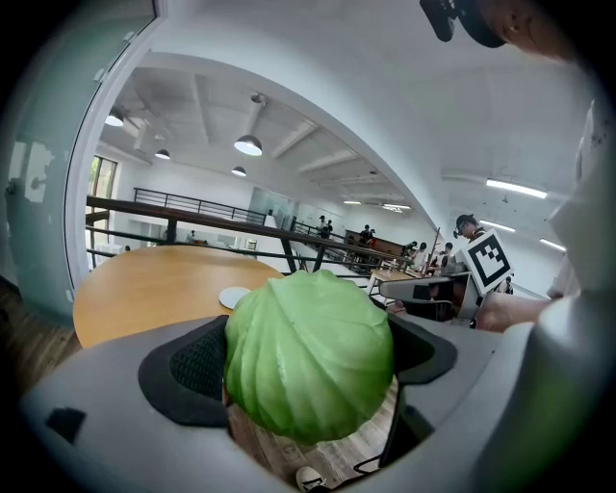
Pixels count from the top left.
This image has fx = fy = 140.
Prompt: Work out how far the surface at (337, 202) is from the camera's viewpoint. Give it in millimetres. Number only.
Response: 8392

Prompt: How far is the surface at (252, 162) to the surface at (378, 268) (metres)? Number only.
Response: 6.501

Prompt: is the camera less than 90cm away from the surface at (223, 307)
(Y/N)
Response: Y

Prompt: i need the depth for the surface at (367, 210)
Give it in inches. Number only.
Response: 279.9

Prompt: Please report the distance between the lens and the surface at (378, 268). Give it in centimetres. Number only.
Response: 224.1

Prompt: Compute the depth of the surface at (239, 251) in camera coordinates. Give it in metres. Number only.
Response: 1.111

